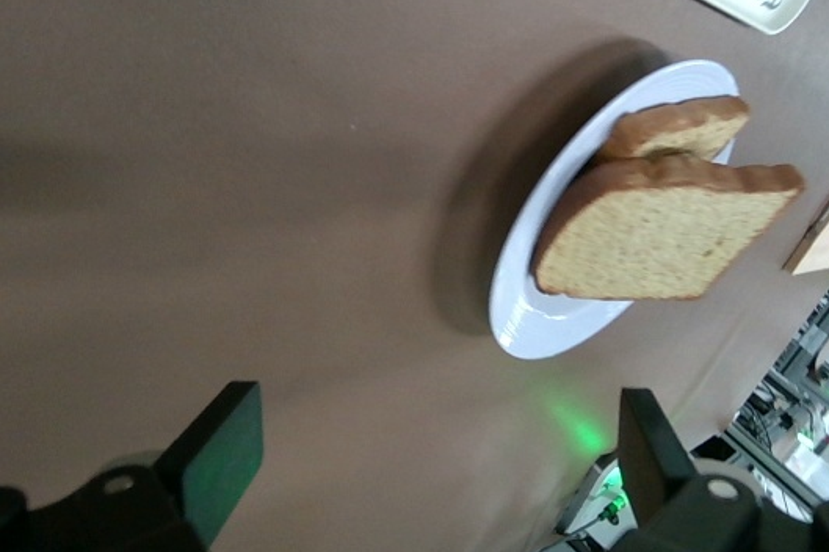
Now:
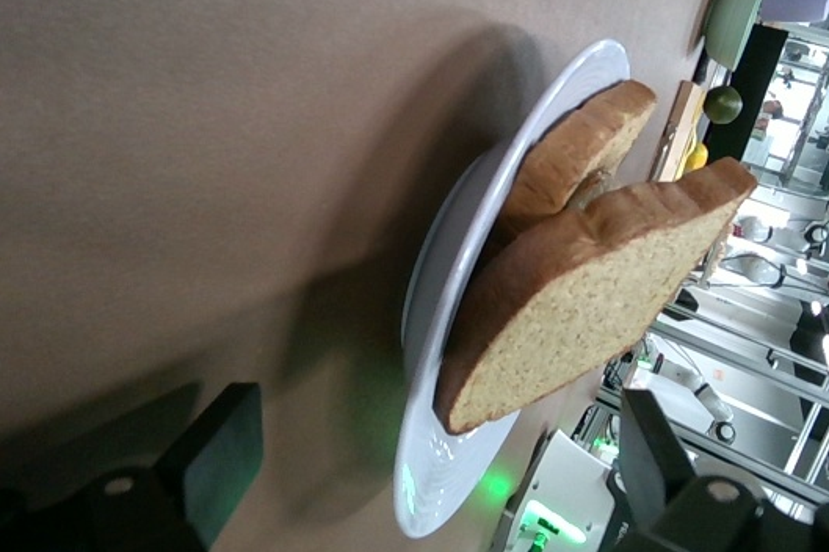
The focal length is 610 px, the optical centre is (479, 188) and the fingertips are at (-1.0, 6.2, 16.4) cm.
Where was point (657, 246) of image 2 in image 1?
[701, 203]
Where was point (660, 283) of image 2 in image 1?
[713, 241]
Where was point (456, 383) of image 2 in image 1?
[544, 246]
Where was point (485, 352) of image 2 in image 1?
[563, 227]
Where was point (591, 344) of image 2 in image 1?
[650, 269]
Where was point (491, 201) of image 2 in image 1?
[582, 136]
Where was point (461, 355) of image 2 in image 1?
[550, 227]
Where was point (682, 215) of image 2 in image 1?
[723, 185]
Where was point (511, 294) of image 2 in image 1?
[586, 194]
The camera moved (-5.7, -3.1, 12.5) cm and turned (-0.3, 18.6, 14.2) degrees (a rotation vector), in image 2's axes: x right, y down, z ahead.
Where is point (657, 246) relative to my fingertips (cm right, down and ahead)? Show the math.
In image 1: (701, 203)
Lens distortion: small
Corrected for the turn = (701, 203) rotated by (0.3, -18.6, -14.2) degrees = (493, 171)
Shift in x = 493 - 657 = -164 px
Pixels from centre = 493 - 479 = 14 px
Depth = (focal length * move right - pixels from centre * move ahead) / shift = (610 * (-5.7) - 14 * 12.5) / (-164) = (-3477 - 175) / (-164) = -3652 / (-164) = 22.3 cm
Right of the camera = (x - centre x) * depth / focal length = (657 - 479) * 22.3 / 610 = 6.5 cm
Down from the camera = (y - centre y) * depth / focal length = (246 - 188) * 22.3 / 610 = 2.1 cm
From the fingertips = (right, down, depth) - fingertips = (6.5, 2.1, 22.3) - (-1.0, 6.2, 16.4) = (7.5, -4.1, 5.9) cm
Between the fingers? no
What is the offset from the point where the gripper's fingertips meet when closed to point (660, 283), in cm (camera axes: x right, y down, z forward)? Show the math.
In image 1: (713, 241)
Lens distortion: small
Corrected for the turn = (713, 241) rotated by (0.3, -18.6, -14.2) degrees = (511, 203)
Shift in x = 511 - 660 = -149 px
Pixels from centre = 511 - 479 = 32 px
Depth = (focal length * move right - pixels from centre * move ahead) / shift = (610 * (-5.7) - 32 * 12.5) / (-149) = (-3477 - 400) / (-149) = -3877 / (-149) = 26.0 cm
Right of the camera = (x - centre x) * depth / focal length = (660 - 479) * 26.0 / 610 = 7.7 cm
Down from the camera = (y - centre y) * depth / focal length = (283 - 188) * 26.0 / 610 = 4.0 cm
From the fingertips = (right, down, depth) - fingertips = (7.7, 4.0, 26.0) - (-1.0, 6.2, 16.4) = (8.7, -2.2, 9.6) cm
Between the fingers? no
